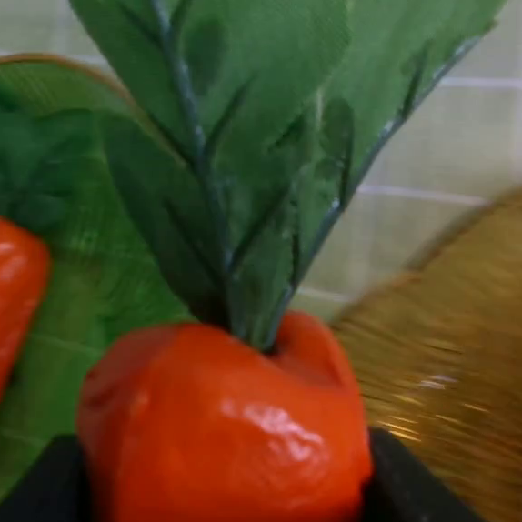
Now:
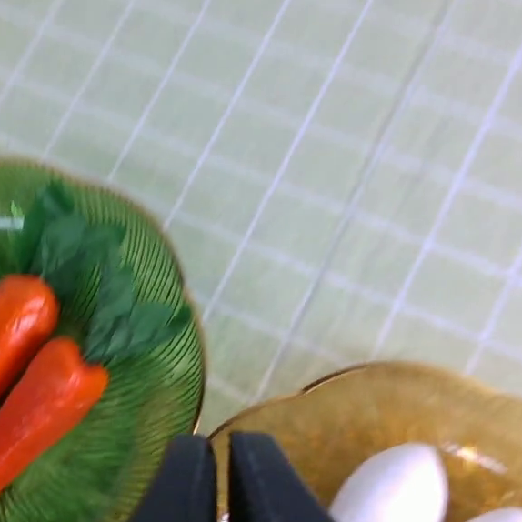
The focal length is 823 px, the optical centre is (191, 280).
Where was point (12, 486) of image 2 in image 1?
hidden
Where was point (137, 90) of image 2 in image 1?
out of view
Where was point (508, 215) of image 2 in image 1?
out of view
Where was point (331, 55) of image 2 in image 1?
out of view
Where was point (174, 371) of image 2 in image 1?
hidden
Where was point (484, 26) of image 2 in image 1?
out of view
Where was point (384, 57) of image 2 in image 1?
out of view
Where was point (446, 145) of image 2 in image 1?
out of view
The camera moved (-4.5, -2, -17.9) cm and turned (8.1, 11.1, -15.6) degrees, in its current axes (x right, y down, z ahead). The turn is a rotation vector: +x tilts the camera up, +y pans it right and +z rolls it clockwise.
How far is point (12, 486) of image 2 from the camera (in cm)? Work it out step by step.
Same point in image 1: hidden, so can't triangulate
Estimated depth ≈ 47.4 cm
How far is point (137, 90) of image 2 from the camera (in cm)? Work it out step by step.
Same point in image 1: out of view, so can't triangulate
Estimated depth ≈ 56.2 cm
